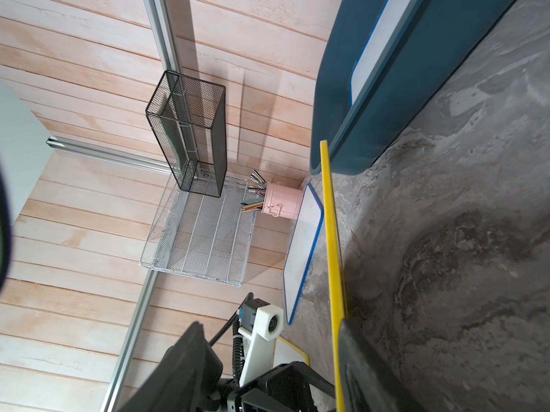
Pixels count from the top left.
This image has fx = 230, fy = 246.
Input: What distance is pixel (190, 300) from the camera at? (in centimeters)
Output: 76.5 centimeters.
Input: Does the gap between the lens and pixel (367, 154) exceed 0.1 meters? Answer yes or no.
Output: Yes.
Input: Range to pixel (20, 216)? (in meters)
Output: 0.748 meters.
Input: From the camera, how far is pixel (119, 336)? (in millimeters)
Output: 692 millimeters.
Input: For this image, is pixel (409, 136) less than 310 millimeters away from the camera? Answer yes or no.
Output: Yes.
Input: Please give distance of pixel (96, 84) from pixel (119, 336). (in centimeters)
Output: 66.6 centimeters.
